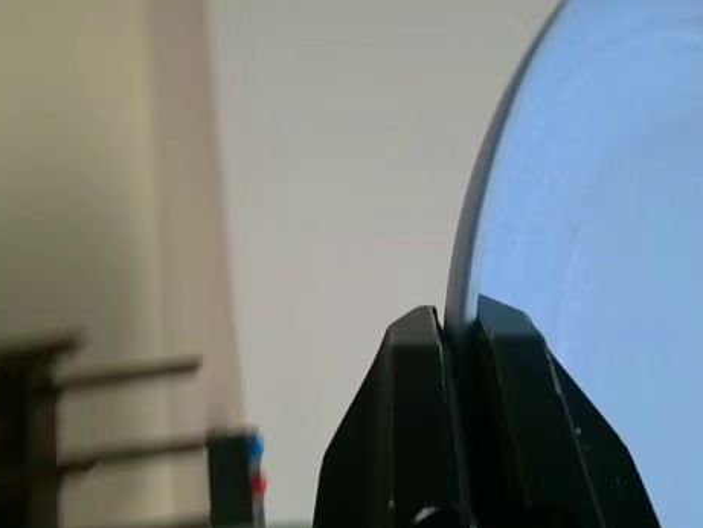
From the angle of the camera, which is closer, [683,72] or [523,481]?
[523,481]

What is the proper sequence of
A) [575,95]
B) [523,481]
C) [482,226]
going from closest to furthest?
1. [523,481]
2. [482,226]
3. [575,95]

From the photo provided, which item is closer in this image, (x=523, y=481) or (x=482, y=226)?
(x=523, y=481)

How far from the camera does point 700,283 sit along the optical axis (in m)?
0.134

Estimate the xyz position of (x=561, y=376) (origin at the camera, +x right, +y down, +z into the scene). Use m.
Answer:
(0.026, 0.014, 0.073)

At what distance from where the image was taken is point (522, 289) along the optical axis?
0.112m

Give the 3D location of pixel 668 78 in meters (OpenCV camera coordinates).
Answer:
(0.074, -0.043, 0.136)

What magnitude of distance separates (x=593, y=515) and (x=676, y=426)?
0.268 ft

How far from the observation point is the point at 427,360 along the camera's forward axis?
74 millimetres

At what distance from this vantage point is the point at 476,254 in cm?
8.5

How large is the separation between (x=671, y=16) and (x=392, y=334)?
10.8 cm

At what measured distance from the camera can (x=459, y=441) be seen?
68mm

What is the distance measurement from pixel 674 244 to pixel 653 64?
0.136 feet

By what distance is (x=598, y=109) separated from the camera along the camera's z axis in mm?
125

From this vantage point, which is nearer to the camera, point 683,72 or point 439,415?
point 439,415

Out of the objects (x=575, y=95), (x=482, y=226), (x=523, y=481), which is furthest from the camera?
(x=575, y=95)

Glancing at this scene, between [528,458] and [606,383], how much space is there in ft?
0.214

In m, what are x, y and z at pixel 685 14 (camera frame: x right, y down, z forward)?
(0.077, -0.058, 0.134)

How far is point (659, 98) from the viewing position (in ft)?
0.443

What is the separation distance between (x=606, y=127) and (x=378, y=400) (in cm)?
8.9

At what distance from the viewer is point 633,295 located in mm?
126

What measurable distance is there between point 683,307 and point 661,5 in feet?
0.222

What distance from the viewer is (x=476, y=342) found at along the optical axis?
7.9cm
